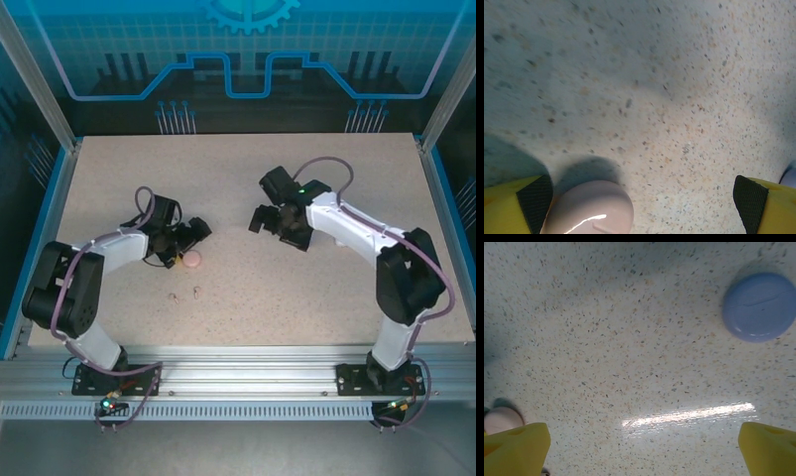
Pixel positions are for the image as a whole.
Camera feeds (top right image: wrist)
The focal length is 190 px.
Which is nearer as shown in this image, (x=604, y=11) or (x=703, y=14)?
(x=604, y=11)

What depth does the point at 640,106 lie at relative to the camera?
0.113 m

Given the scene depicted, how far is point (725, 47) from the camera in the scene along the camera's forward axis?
13.9 cm

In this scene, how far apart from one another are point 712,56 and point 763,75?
76 mm

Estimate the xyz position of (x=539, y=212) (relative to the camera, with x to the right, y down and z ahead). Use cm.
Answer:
(-4.5, 4.3, 8.5)

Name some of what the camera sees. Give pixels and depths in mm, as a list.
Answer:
- glossy pink case (591, 207): 90 mm

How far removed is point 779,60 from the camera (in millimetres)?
186

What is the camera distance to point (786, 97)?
21.6 cm

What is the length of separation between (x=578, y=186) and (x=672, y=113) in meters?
0.073

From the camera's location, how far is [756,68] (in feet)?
0.548

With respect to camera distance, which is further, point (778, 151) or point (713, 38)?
point (778, 151)

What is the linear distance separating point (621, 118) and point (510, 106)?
53mm

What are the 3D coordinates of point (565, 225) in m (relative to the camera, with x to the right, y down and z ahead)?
(-0.034, 0.050, 0.086)

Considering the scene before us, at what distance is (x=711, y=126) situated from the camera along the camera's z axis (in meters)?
0.154

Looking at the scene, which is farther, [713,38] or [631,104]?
[713,38]

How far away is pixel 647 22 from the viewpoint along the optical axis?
0.102 meters

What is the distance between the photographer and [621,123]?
0.358ft

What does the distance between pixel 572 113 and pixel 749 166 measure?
0.664 feet
